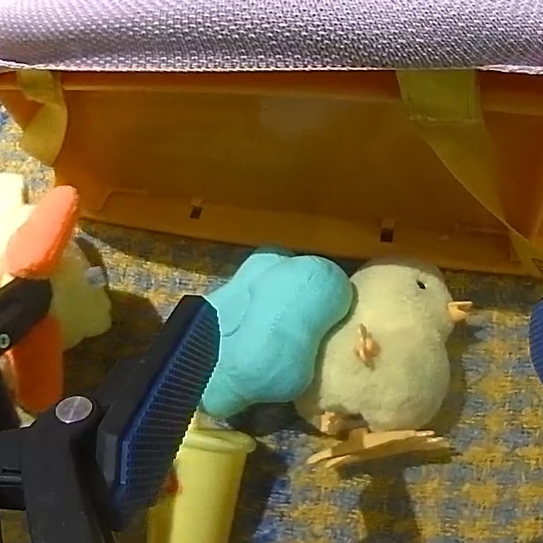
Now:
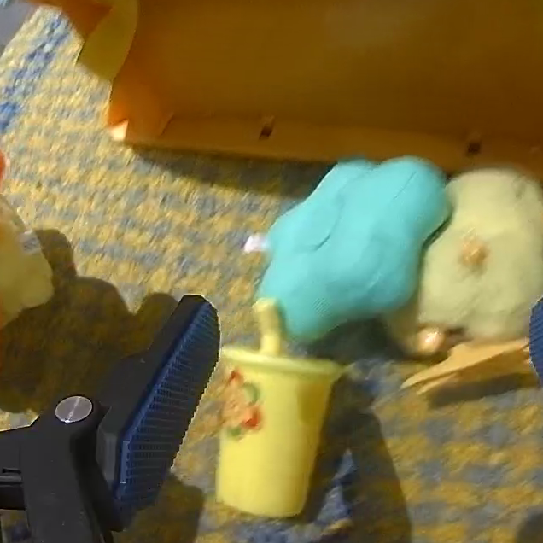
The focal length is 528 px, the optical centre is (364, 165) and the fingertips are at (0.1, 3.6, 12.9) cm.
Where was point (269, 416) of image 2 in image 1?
[188, 483]
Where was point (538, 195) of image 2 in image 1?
[440, 287]
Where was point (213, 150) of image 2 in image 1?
[147, 228]
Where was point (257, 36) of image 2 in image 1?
[177, 135]
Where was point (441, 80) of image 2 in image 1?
[349, 177]
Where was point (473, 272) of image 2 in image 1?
[367, 366]
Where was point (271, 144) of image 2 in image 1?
[200, 224]
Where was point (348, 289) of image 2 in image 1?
[249, 380]
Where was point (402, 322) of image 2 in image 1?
[306, 405]
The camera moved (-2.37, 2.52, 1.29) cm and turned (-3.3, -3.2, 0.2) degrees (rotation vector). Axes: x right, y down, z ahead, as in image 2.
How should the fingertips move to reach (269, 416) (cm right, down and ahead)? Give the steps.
Match in image 1: (188, 483)
Lens distortion: too large to triangulate
Depth: about 15.3 cm
Right of the camera: about -3.0 cm
Down from the camera: about 8.0 cm
Offset = (right, down, depth) - fingertips = (-3.0, 8.0, 15.3) - (0.1, 3.6, 12.9) = (-3.1, 4.4, 2.4) cm
Would closing now pinch that exact spot? no
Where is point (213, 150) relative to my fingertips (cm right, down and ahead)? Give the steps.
Match in image 1: (147, 228)
Lens distortion: too large to triangulate
Depth: about 24.9 cm
Right of the camera: about -7.4 cm
Down from the camera: about -0.7 cm
Offset = (right, down, depth) - fingertips = (-7.4, -0.7, 24.9) - (0.1, 3.6, 12.9) = (-7.5, -4.3, 12.0) cm
Would closing now pinch that exact spot? no
